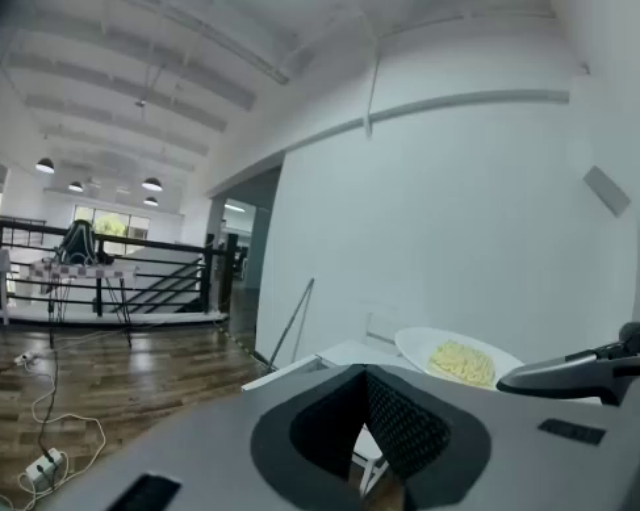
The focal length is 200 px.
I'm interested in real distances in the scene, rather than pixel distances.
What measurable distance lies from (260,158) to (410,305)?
2296 millimetres

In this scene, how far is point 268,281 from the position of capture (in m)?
1.839

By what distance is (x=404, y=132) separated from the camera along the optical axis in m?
1.060

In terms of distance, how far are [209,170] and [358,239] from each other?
4.490 meters

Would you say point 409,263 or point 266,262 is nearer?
point 409,263

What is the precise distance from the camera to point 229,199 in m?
4.795

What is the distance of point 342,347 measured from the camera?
2.975 feet

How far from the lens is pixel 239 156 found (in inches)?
112.83

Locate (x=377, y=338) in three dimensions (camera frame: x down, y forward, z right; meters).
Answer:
(0.440, 0.960, 0.295)

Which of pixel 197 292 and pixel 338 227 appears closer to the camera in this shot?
pixel 338 227

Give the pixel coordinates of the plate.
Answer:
(418, 343)

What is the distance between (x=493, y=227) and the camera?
670 millimetres

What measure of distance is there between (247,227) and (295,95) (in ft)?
12.438

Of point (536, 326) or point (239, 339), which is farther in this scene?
point (239, 339)

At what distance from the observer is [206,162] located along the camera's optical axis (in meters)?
4.652

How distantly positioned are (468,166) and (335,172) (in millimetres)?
901

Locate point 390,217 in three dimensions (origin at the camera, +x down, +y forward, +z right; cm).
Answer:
(-21.9, 105.2, 39.0)

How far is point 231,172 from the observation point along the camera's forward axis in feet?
9.743
